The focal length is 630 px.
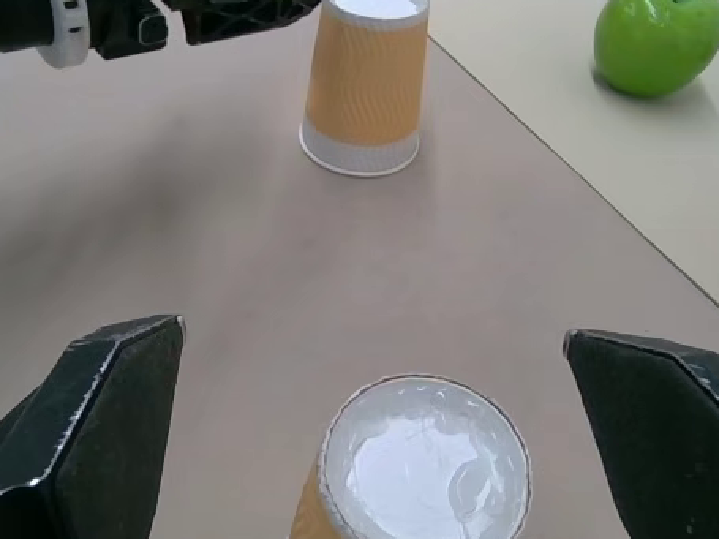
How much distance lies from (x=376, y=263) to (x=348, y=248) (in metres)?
0.017

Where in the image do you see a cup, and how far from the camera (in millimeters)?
(425, 474), 150 millimeters

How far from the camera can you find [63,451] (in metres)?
0.058

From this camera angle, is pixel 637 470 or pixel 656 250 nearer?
pixel 637 470

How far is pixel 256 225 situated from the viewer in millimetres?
332

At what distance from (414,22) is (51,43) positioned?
0.166m

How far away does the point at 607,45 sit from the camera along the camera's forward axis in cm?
41.4

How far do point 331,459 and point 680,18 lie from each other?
0.371m

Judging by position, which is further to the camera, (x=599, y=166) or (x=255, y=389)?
(x=599, y=166)

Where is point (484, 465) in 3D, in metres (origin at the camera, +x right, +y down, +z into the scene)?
(0.031, 0.048, 0.153)

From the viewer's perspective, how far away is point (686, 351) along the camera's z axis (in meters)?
0.079

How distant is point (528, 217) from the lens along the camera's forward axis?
0.357 metres

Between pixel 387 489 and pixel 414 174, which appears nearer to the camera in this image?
pixel 387 489

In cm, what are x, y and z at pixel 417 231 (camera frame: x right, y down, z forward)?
(3.1, -2.0, 34.1)

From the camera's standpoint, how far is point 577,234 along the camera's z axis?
35.0 cm

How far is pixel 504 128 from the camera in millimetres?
415

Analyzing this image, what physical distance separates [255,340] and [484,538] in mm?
162

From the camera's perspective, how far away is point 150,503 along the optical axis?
8.0cm
